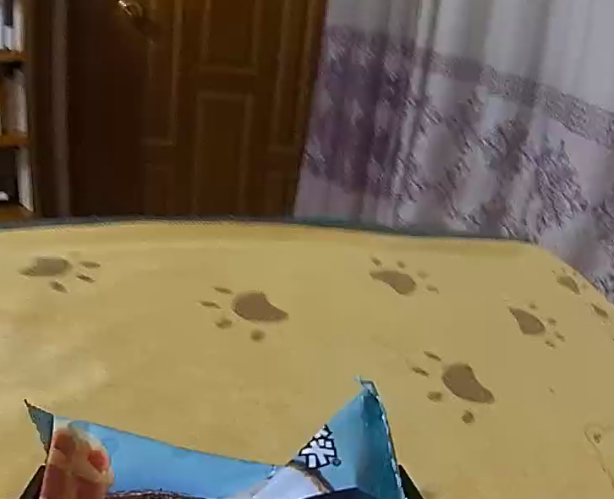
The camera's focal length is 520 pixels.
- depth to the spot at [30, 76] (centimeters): 129
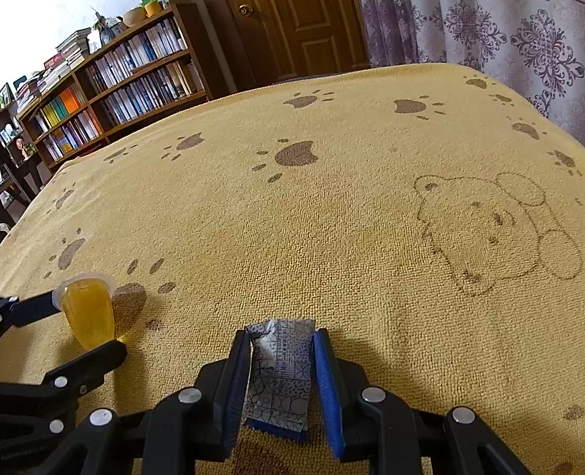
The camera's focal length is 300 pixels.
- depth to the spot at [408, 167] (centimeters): 20
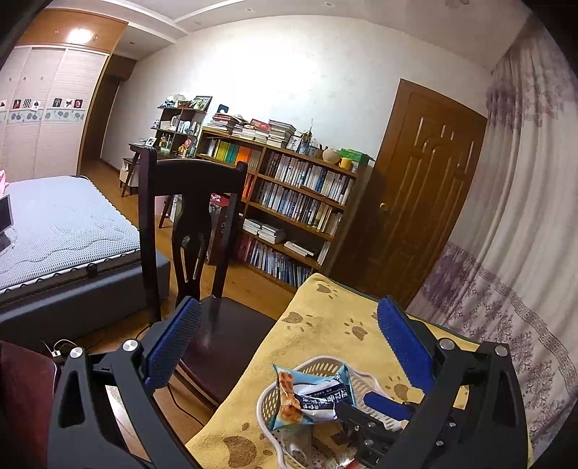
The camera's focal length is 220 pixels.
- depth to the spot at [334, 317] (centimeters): 47
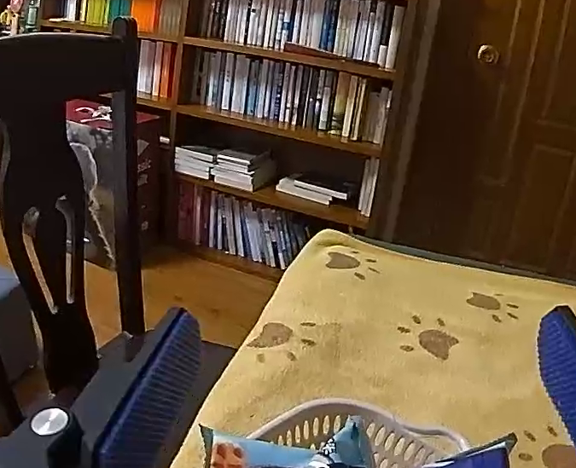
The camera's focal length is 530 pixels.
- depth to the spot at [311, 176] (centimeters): 200
